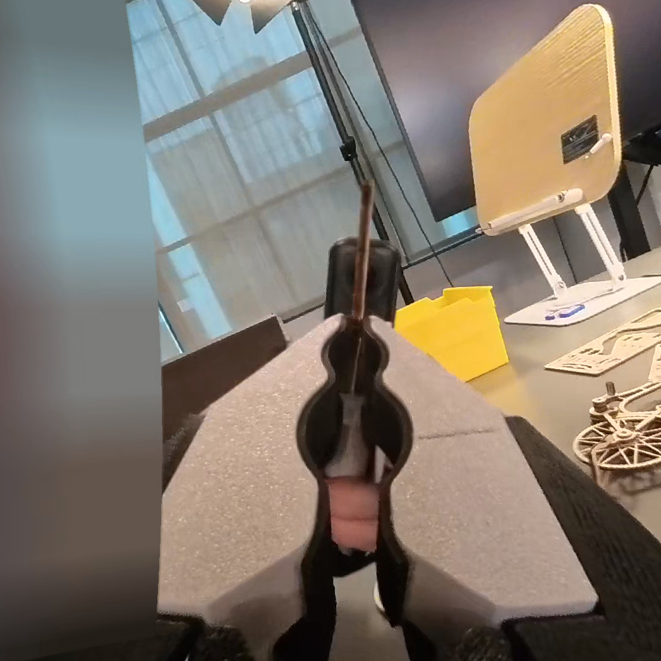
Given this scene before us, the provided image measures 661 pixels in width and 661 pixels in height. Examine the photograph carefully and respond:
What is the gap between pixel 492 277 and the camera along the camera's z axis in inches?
122.99

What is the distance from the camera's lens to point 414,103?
1.689m

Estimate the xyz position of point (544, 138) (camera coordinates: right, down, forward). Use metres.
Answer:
(0.312, -0.274, 0.740)

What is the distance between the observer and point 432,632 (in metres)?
0.070

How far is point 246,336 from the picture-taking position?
2.398 metres

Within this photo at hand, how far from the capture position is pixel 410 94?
1.686 m

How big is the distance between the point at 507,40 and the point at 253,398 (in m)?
1.897

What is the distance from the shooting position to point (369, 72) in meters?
3.048

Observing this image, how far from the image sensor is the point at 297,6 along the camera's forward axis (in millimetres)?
1196

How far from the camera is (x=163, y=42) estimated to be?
316.9cm

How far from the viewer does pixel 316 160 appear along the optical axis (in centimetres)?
317.6

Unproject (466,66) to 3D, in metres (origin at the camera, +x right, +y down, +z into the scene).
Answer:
(0.443, -0.836, 1.668)

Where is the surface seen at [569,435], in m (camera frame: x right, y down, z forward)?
(0.193, 0.085, 0.393)
